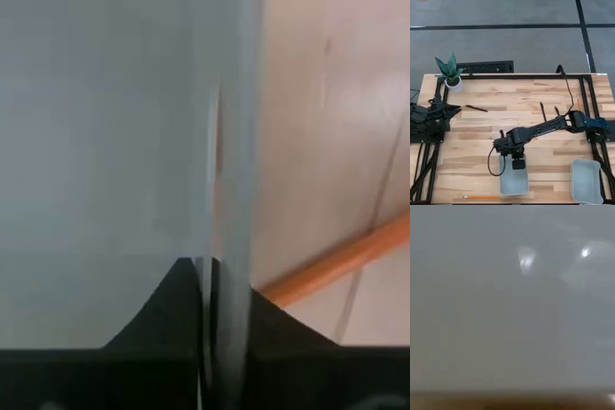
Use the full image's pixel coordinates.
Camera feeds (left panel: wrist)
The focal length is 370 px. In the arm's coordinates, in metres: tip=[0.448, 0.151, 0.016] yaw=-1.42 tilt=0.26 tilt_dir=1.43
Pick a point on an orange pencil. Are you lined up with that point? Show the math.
Orange pencil: at (399, 233)
Where the gripper would land: (202, 253)
Gap right in the image ≈ 0.060 m
Gap up in the image ≈ 0.009 m
Image right, in the arm's axes = (cos(yaw), sin(yaw)) = (cos(-1.42), sin(-1.42)) = (0.150, -0.989)
Image up, in the arm's axes = (-sin(yaw), cos(yaw)) = (0.989, 0.150)
Move = gap right · image right + gap up · image up = 0.060 · (0.150, -0.989) + 0.009 · (0.989, 0.150) = (0.018, -0.058) m
Target = tip + move = (0.448, 0.151) + (0.018, -0.058) = (0.466, 0.093) m
Length of the move = √(0.018² + (-0.058)²) = 0.061 m
Lined up (within 0.02 m)? 0.061 ≥ 0.02, so no
